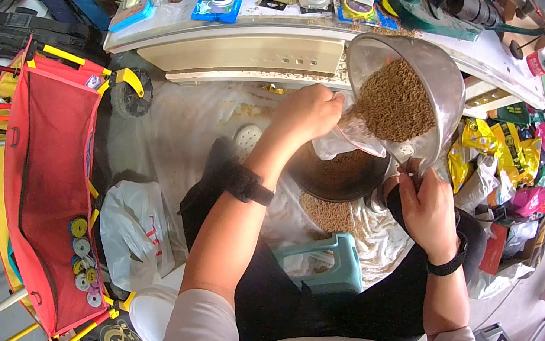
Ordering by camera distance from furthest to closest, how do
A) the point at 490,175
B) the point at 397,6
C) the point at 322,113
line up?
the point at 490,175
the point at 397,6
the point at 322,113

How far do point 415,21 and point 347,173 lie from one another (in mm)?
542

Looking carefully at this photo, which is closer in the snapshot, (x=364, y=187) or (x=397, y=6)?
(x=397, y=6)

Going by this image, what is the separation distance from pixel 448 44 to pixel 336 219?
2.140ft

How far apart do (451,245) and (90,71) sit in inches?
39.09

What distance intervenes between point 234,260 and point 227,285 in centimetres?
3.8

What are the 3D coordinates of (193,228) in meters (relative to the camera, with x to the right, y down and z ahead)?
(-0.114, 0.083, 0.305)

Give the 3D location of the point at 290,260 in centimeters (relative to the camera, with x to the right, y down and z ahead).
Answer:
(6.6, 34.1, 81.5)

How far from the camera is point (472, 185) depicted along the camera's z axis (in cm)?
61.9

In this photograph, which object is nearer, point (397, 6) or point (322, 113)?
point (322, 113)

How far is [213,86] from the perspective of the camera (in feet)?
2.682

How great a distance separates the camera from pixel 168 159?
85.5cm

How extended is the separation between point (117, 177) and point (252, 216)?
3.146 ft

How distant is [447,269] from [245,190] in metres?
0.282

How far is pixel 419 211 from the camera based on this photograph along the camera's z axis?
229 mm

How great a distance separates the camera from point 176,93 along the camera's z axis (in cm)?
84.2

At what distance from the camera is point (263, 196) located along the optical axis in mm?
267

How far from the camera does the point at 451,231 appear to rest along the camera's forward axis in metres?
0.214

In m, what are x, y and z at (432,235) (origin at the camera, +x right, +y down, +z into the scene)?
(0.193, 0.078, 0.217)

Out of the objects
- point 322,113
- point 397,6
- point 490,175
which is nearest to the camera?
point 322,113

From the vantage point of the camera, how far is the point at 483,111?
566mm

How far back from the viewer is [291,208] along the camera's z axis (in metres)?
0.795
